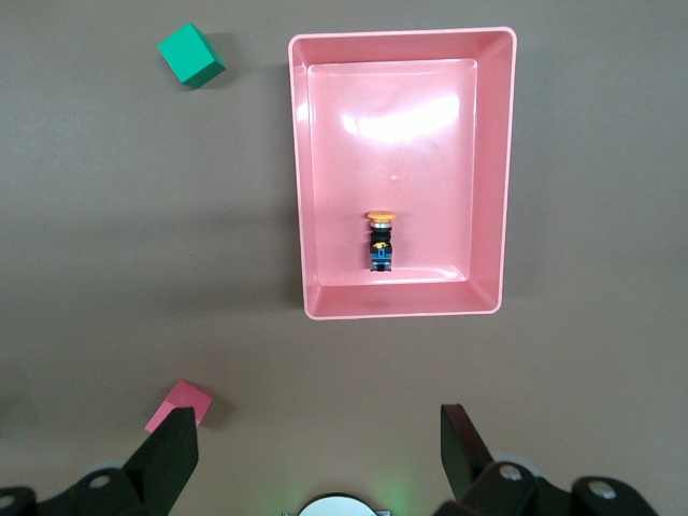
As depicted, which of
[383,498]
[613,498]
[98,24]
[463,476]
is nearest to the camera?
[613,498]

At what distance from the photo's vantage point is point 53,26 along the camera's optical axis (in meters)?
0.517

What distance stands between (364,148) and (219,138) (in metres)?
0.194

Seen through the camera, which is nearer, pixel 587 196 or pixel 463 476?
pixel 463 476

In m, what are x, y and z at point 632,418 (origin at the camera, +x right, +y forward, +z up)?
(0.461, 0.663, -0.256)

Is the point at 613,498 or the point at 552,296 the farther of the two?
the point at 552,296

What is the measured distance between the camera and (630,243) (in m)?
0.588

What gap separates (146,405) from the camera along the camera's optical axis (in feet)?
2.157

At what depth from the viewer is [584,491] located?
0.311 feet

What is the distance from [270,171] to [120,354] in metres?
0.366

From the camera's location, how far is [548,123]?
546 mm

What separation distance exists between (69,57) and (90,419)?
538mm

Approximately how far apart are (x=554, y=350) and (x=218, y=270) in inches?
20.38

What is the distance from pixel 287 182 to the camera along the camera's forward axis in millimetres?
568

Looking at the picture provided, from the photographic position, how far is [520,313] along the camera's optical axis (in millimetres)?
616

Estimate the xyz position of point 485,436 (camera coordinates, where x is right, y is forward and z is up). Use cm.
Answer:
(22.6, 67.2, -28.8)

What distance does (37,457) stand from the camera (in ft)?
2.241
